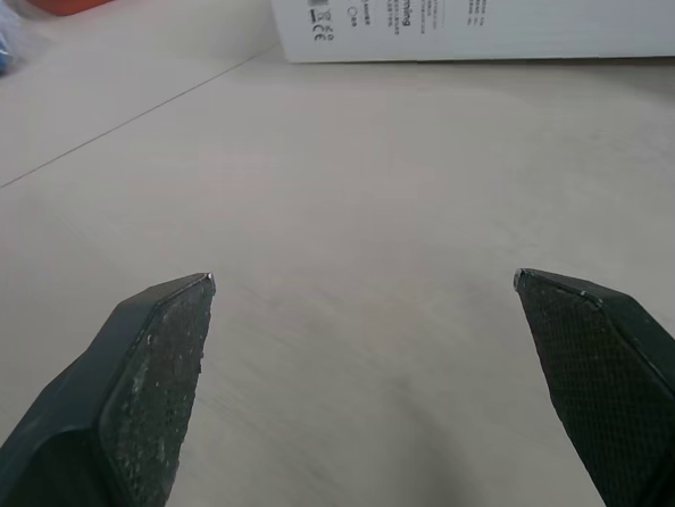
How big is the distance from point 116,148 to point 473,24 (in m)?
0.198

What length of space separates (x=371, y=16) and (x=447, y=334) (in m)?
0.187

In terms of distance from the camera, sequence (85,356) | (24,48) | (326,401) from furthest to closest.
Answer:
1. (24,48)
2. (326,401)
3. (85,356)

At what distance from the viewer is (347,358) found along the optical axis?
0.457ft

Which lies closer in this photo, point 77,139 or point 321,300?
point 321,300

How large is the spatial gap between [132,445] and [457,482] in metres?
0.081

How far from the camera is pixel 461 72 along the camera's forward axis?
0.256 metres

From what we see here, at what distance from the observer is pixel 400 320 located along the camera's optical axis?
5.78 inches

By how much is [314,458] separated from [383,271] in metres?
0.069

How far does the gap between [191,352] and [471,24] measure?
22.8 centimetres

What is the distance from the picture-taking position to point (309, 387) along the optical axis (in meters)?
0.133

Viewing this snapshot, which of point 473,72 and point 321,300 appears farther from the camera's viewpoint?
point 473,72

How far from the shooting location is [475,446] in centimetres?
11.4

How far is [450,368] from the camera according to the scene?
131mm

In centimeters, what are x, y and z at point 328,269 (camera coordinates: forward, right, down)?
(16.5, -0.3, 0.6)

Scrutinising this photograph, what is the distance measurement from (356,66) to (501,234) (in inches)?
6.12

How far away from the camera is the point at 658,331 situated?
0.218 feet

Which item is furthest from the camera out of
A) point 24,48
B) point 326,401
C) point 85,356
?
point 24,48

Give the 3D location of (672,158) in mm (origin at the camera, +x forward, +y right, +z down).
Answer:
(190, 145, -41)

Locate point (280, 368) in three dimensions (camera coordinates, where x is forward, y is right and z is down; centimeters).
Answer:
(13.8, -1.8, 3.6)

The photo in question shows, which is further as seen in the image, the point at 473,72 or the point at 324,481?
the point at 473,72

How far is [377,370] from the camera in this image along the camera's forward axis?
135mm

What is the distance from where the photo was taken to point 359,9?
0.795 ft
